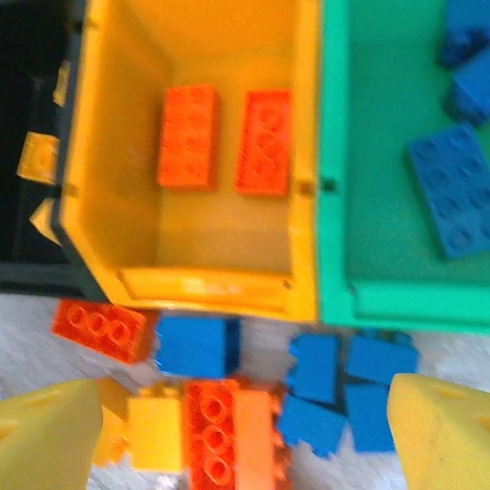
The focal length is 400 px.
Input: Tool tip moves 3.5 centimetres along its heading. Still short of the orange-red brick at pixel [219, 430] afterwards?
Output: Yes.
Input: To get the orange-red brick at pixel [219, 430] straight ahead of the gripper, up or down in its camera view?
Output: Down.
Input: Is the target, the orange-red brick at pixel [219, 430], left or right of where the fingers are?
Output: Left.
